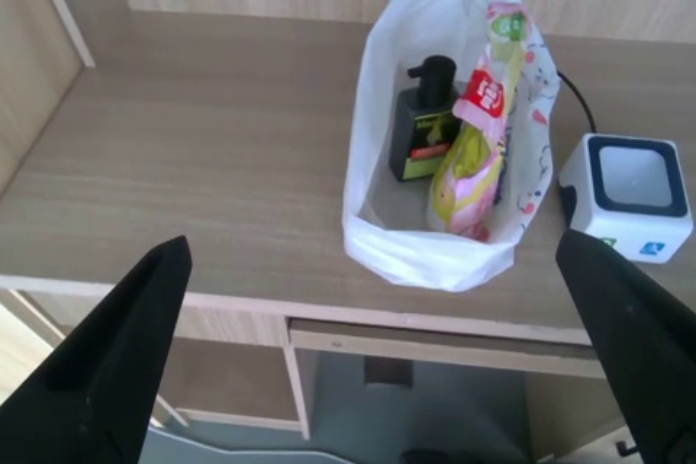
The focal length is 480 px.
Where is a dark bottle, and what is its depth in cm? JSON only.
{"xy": [425, 128], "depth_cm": 44.9}
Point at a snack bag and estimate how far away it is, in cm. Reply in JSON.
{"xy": [464, 183], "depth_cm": 37.9}
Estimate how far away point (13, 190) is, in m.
0.505
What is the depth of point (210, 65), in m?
0.623
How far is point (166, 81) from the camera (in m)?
0.603
